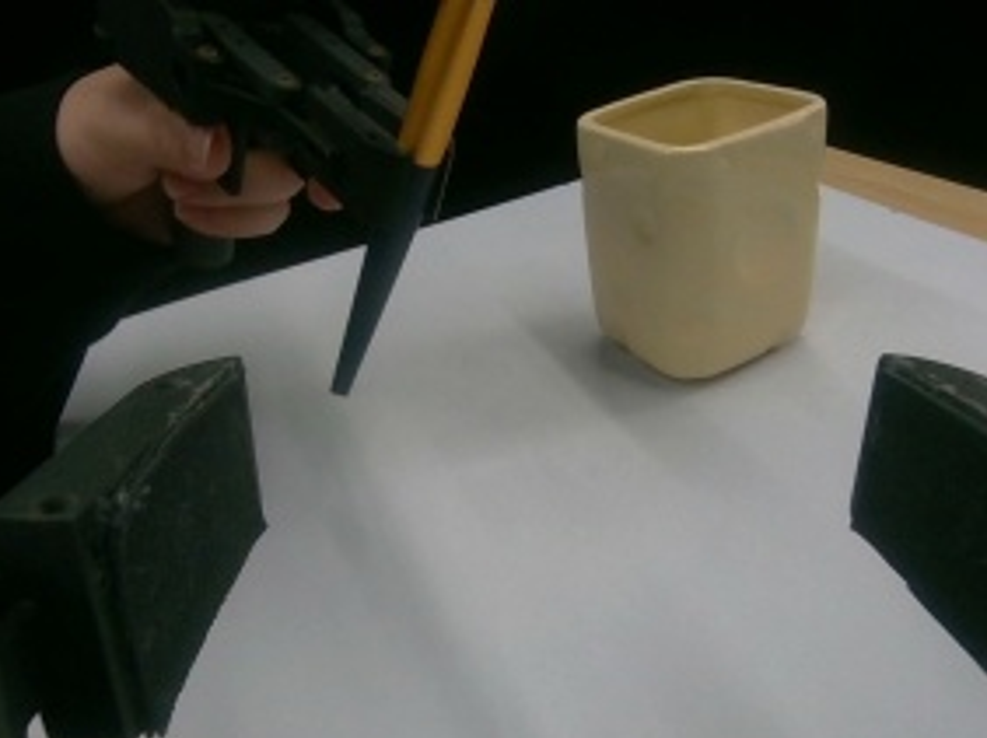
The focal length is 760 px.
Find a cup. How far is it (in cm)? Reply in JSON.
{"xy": [698, 152], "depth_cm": 28.2}
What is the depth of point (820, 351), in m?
0.359
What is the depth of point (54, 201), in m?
0.301
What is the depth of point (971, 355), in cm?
33.9
